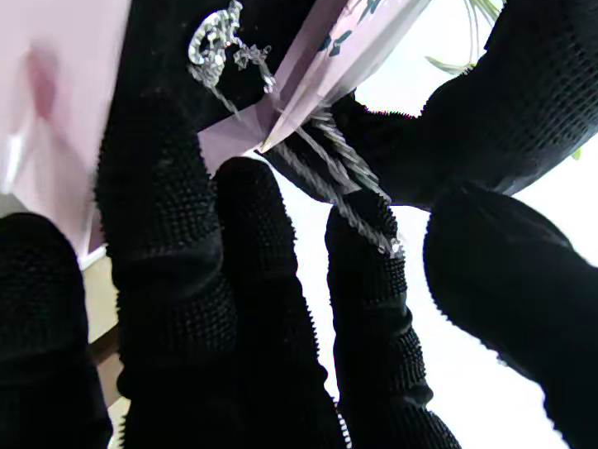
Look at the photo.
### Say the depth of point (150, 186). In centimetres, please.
7.0

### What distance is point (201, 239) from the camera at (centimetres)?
7.3

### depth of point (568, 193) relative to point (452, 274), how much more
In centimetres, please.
60.3

